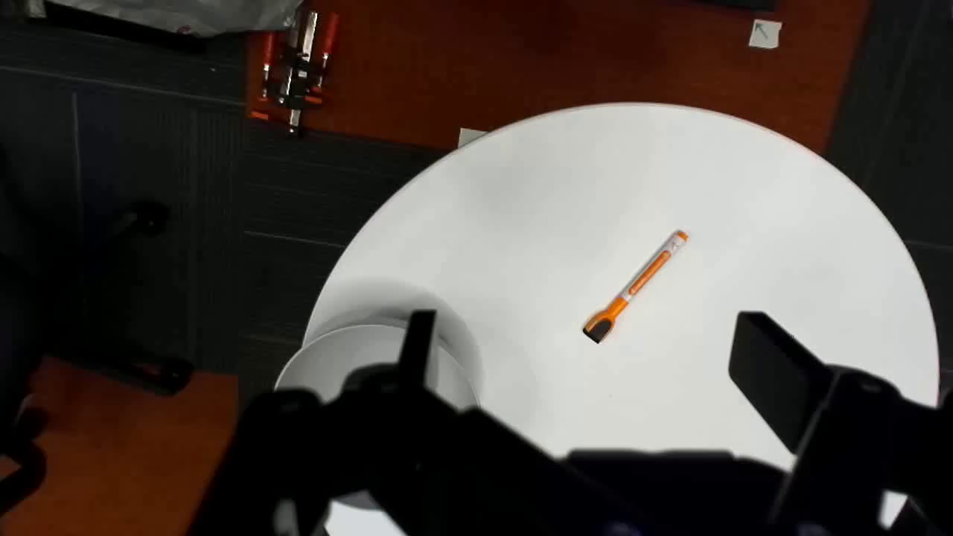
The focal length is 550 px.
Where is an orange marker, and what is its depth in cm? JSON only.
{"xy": [600, 324], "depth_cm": 48.0}
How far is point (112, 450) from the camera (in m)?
1.356
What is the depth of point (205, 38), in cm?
111.5
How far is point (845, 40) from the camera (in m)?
1.087
